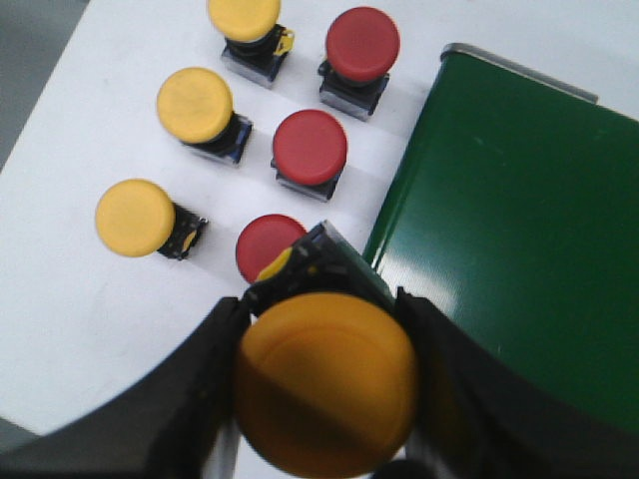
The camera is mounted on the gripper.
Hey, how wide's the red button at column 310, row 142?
3.7 cm.
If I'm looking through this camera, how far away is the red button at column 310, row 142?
24.4 cm.
